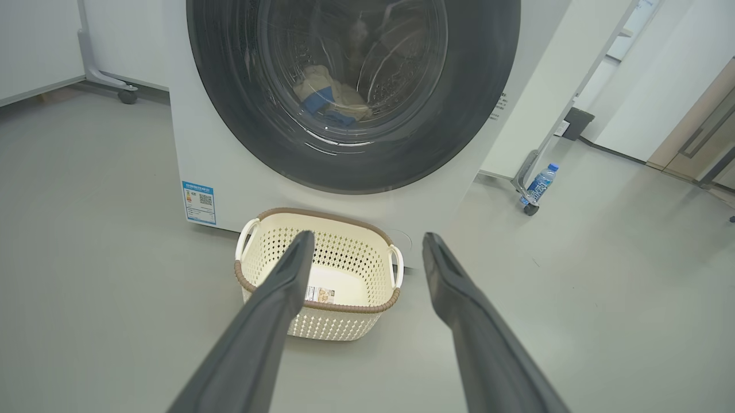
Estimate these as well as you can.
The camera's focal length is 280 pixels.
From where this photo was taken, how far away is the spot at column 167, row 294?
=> 0.546m
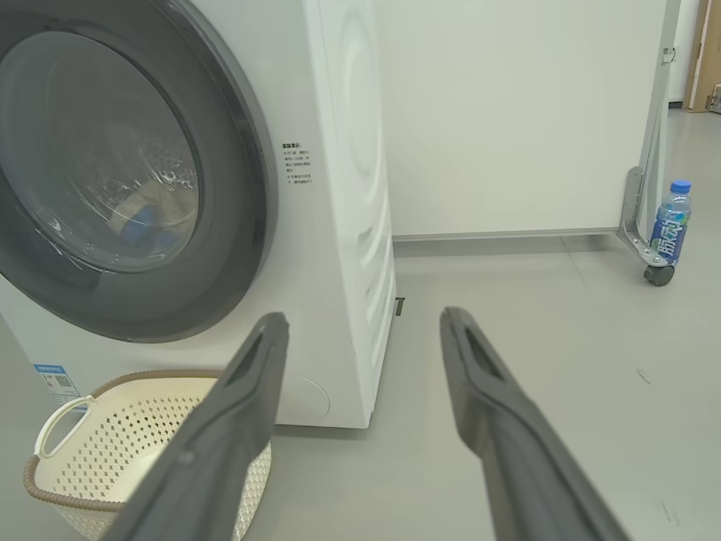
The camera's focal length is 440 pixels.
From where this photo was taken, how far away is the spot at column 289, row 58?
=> 0.466m
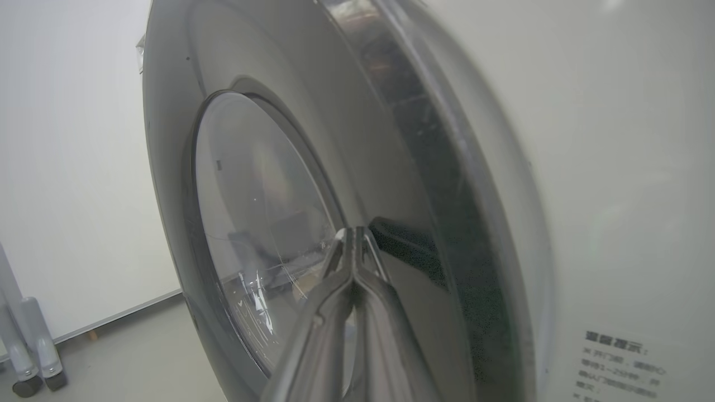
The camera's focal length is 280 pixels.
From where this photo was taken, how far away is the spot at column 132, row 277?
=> 1.049m
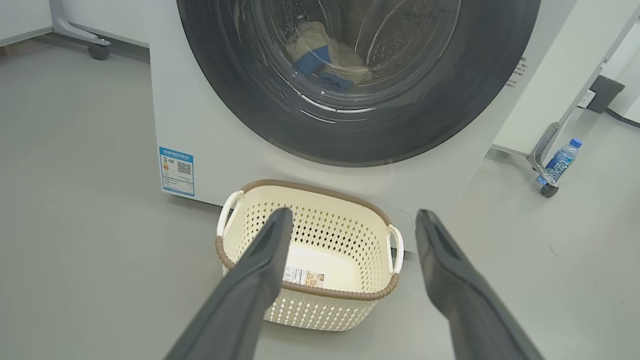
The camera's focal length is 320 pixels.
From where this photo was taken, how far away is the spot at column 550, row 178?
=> 1.191m
